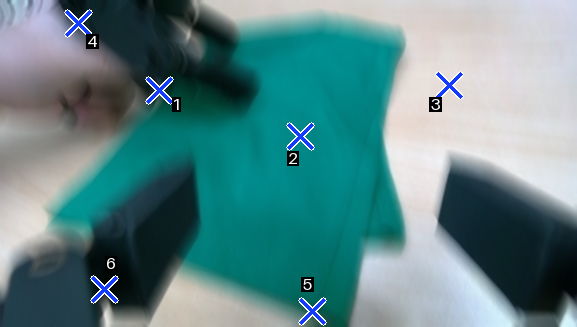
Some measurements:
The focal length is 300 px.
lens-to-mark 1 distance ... 10 in
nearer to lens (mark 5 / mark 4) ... mark 5
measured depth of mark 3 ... 8 in
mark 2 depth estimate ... 7 in
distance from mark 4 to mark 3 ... 10 in
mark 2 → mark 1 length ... 6 in
